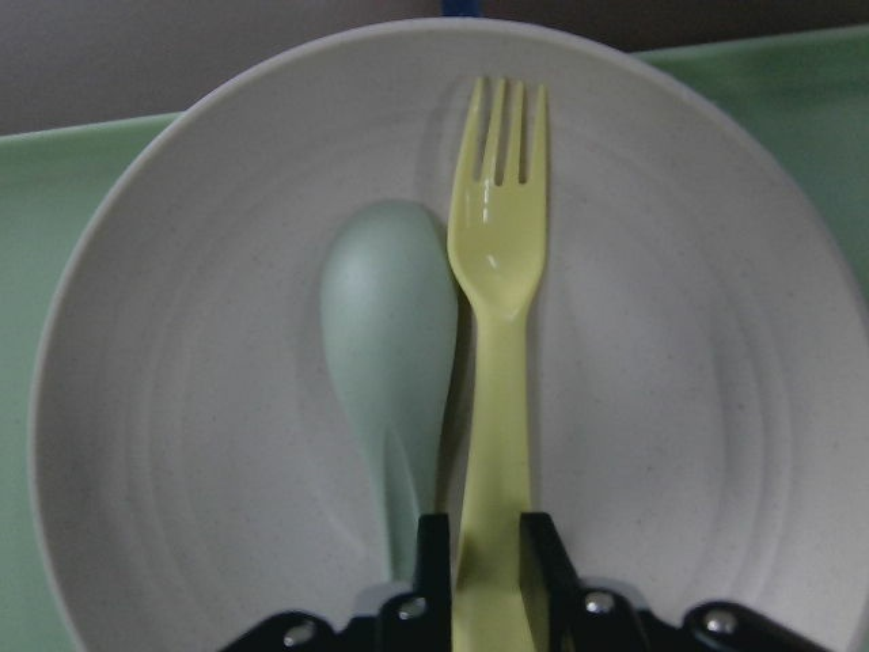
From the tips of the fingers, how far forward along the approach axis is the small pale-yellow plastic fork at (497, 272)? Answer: Estimated 0.8 centimeters.
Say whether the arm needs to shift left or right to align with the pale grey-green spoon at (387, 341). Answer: left
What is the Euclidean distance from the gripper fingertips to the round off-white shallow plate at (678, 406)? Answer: The round off-white shallow plate at (678, 406) is 6.2 centimeters away.
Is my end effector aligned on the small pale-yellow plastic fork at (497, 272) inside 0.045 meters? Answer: no
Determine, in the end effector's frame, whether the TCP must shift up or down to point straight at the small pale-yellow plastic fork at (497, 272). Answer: To aim directly at the small pale-yellow plastic fork at (497, 272), the end effector must shift, in its own frame, up.
